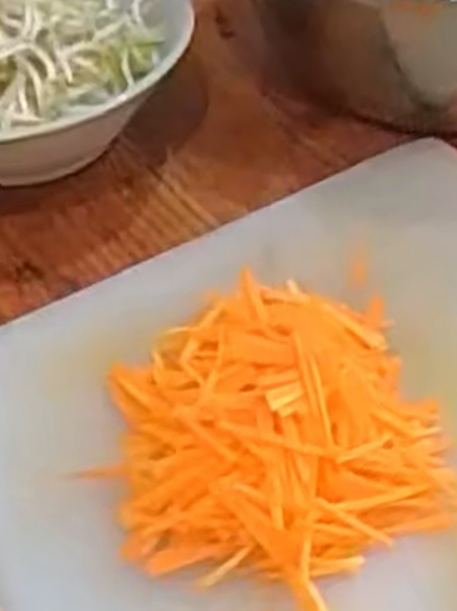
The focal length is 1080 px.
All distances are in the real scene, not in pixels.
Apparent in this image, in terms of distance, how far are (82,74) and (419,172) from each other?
0.468 ft

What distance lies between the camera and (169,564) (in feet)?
1.082

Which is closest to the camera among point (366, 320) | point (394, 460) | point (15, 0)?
point (394, 460)

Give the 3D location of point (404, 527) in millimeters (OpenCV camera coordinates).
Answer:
(54, 68, 333)

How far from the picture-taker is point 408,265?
1.337 ft

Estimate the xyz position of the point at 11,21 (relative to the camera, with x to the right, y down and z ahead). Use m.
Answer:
(-0.085, -0.112, 0.428)

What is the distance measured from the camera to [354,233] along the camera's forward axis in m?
0.419

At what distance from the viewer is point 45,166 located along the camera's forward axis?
45.9 centimetres

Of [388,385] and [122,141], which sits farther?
[122,141]

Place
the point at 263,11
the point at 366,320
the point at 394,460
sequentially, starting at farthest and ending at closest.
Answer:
the point at 263,11
the point at 366,320
the point at 394,460

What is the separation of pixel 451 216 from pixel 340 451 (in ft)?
0.438

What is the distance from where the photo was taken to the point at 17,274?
445 mm

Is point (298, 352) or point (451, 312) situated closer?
point (298, 352)

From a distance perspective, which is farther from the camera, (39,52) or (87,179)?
(87,179)

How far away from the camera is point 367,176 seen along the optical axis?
1.455ft

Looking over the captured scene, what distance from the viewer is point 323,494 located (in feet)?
1.067

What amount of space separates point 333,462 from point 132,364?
0.290ft

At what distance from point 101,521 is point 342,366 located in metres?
0.089

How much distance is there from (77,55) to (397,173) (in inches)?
5.47

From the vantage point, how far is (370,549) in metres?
0.328

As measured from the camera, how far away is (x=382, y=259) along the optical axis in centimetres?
41.0

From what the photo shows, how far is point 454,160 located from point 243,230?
9.3 cm

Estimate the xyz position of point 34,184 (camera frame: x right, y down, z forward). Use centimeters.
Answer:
(-8.4, -5.3, 47.7)
